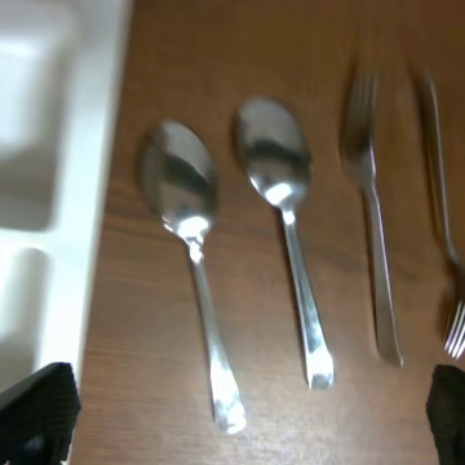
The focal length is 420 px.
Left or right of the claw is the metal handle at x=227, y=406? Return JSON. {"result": "left"}
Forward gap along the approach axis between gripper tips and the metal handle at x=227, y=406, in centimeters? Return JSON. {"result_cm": 12.0}
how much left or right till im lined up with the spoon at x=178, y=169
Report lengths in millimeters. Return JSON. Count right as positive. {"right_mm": -40}
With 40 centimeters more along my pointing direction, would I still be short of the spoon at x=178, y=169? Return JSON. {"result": false}
